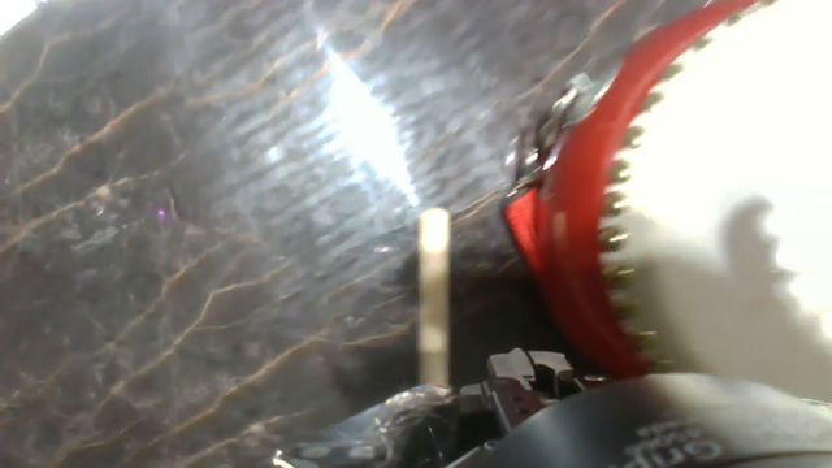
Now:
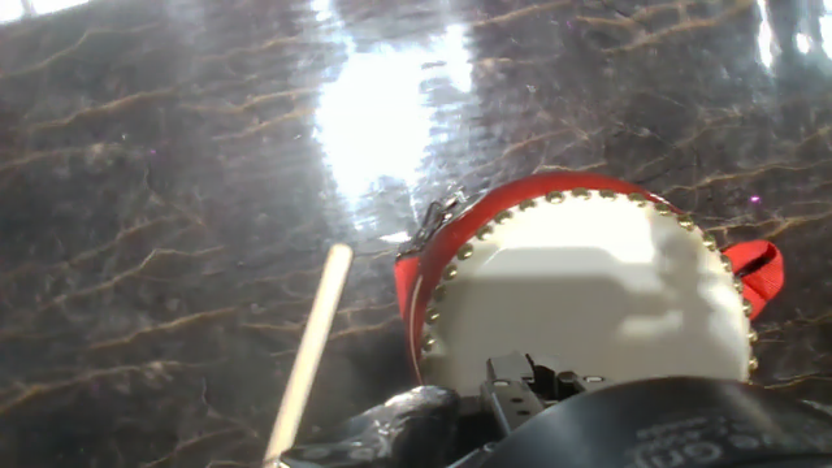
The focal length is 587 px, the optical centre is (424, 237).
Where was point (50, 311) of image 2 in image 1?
[110, 405]
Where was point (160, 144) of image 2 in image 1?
[177, 162]
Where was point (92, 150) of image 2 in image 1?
[99, 195]
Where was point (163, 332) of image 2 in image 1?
[251, 386]
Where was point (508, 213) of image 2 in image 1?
[677, 64]
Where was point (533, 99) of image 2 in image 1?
out of view
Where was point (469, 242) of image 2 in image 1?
[636, 120]
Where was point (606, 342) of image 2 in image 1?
out of view
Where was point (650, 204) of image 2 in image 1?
out of view
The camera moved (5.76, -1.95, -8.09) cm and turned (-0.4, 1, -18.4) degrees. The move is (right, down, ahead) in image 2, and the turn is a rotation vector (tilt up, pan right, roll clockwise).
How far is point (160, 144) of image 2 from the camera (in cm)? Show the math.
Same point in image 1: (177, 162)
Lens distortion: small
With the camera's turn undone = (177, 162) rotated by (0.4, -1, 18.4) degrees = (202, 81)
Shift in y = 81 - 144 = -63 px
Pixels from centre = 81 - 237 = -156 px
Depth = (focal length * move down - pixels from centre * move ahead) / shift = (587 * (-1.95) - (-156) * (-8.09)) / (-63) = (-1144.65 - 1262.04) / (-63) = -2406.69 / (-63) = 38.2 cm
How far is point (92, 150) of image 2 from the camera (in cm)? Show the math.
Same point in image 1: (99, 195)
Lens distortion: small
With the camera's turn undone = (99, 195) rotated by (0.4, -1, 18.4) degrees = (116, 87)
Shift in y = 87 - 150 = -63 px
Pixels from centre = 87 - 237 = -150 px
Depth = (focal length * move down - pixels from centre * move ahead) / shift = (587 * (-1.95) - (-150) * (-8.09)) / (-63) = (-1144.65 - 1213.5) / (-63) = -2358.15 / (-63) = 37.4 cm
